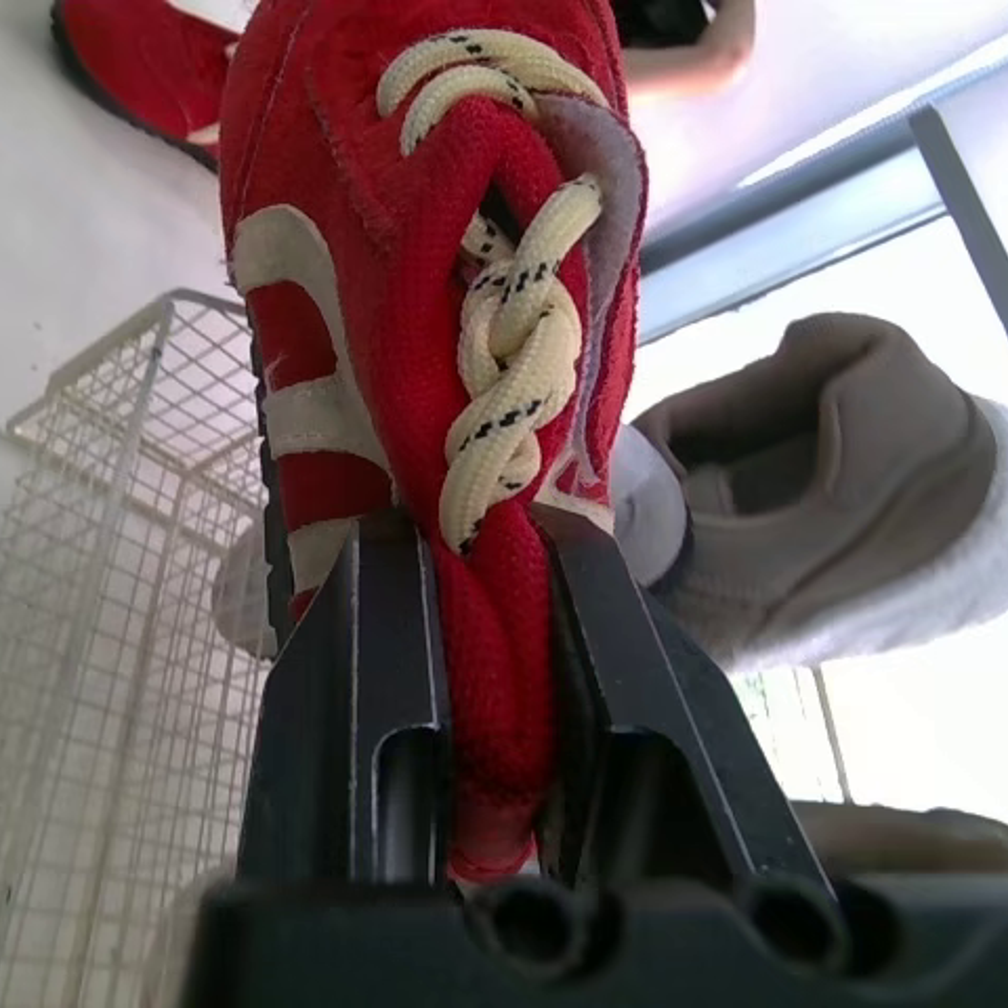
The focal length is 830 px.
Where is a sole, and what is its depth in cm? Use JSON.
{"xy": [72, 64], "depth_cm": 41.8}
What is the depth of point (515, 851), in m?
0.068
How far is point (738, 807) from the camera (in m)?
0.057
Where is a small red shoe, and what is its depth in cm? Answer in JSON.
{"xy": [431, 166], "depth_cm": 7.6}
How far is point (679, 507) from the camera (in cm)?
23.9
